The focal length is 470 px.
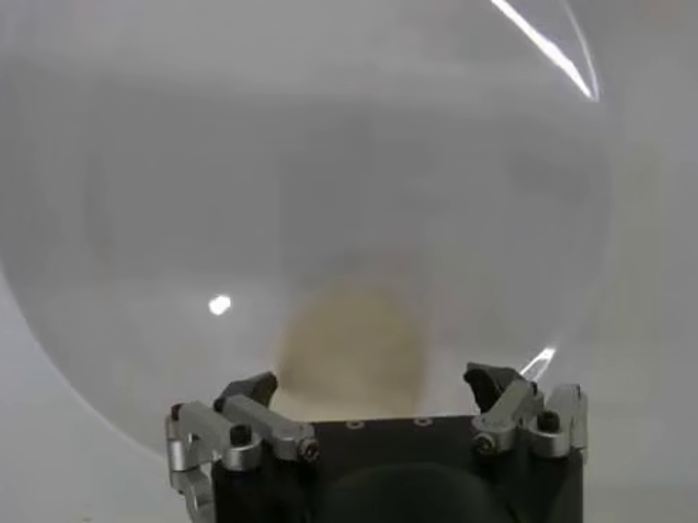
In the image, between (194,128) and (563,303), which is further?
(563,303)

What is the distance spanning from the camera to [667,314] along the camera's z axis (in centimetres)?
30.1

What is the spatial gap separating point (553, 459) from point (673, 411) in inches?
8.87

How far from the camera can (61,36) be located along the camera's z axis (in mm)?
216

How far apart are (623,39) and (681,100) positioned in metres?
0.056

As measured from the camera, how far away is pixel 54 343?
0.764 feet

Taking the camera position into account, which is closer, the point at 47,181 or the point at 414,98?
the point at 47,181

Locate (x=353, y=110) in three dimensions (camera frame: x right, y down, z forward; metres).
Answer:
(0.002, -0.081, 0.252)

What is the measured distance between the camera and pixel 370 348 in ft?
0.854

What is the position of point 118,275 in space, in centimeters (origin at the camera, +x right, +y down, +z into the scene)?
(-11.6, 0.7, 23.4)

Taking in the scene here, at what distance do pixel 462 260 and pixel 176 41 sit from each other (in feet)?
0.617

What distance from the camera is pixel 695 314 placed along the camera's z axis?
1.000ft

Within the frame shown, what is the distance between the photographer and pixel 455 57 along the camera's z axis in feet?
0.847

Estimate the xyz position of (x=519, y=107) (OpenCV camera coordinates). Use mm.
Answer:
(96, -87, 265)

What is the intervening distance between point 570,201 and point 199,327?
222 millimetres

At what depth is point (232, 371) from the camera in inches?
9.85

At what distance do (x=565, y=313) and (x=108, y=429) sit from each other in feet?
0.873

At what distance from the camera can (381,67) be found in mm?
252

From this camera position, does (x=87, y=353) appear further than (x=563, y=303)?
No

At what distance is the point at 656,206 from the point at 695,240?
3.8 centimetres

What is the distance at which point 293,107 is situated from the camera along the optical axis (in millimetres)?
246
